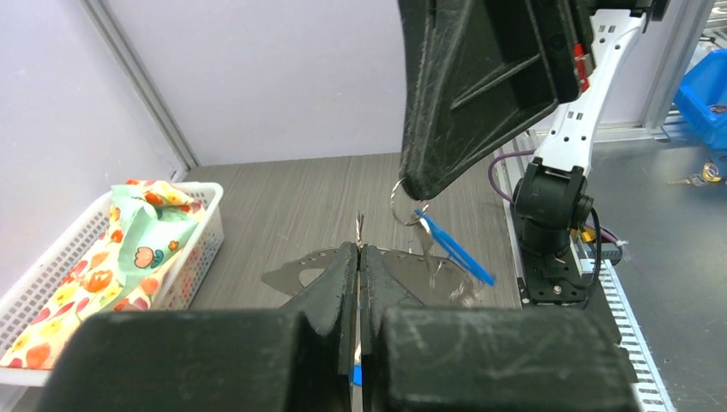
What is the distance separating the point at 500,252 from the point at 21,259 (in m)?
0.74

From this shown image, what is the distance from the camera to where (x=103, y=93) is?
71.5 cm

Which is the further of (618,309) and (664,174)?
(664,174)

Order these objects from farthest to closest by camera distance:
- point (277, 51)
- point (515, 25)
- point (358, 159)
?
point (358, 159), point (277, 51), point (515, 25)

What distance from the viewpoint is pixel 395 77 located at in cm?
71.6

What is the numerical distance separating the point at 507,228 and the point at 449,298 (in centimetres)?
16.1

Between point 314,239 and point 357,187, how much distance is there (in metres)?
0.15

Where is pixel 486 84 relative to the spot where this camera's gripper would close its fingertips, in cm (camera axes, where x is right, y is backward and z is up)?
(5.2, 0.1, 6.8)

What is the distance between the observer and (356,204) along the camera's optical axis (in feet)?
2.31

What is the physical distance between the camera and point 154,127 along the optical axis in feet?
2.75

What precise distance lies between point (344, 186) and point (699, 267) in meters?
0.57

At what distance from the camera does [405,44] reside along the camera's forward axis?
0.525 ft

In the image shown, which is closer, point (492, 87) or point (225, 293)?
point (492, 87)

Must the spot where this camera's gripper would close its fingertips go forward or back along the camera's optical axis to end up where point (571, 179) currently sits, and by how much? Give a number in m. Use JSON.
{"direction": "forward", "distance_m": 0.288}

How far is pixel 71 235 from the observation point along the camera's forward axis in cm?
62.7

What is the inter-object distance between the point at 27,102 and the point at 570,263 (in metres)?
0.87

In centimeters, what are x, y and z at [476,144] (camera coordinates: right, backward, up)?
(4.6, -15.2, 2.6)

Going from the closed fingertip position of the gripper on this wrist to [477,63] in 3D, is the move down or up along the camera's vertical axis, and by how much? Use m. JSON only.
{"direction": "up", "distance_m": 0.077}

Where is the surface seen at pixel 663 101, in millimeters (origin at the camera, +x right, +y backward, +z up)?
(550, -670, 195)

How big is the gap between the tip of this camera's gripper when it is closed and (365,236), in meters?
0.49

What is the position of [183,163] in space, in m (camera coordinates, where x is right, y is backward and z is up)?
(-0.446, -0.917, 0.111)

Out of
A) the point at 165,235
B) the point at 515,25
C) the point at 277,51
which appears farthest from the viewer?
the point at 277,51

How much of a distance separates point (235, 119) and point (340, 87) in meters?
0.26

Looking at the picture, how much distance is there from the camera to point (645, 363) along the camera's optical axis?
1.356 ft

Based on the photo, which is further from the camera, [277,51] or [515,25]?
[277,51]

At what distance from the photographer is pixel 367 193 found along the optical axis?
0.72 meters

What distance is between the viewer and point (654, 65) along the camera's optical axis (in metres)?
0.65
